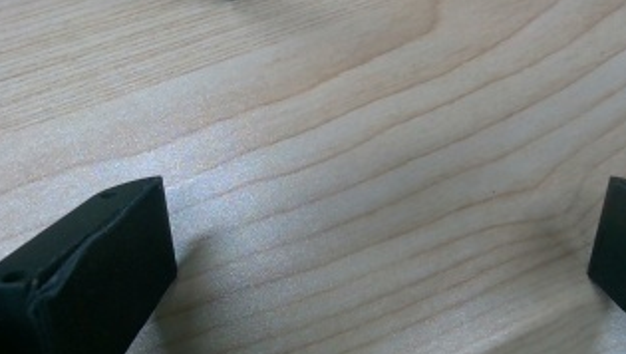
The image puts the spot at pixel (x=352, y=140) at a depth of 82 mm.
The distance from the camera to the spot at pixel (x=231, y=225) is 76 mm.
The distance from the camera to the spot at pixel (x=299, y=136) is 83 mm.
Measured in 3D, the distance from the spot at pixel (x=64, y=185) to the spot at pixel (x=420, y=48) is 74 mm.
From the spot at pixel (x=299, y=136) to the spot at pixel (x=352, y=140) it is 10 mm.
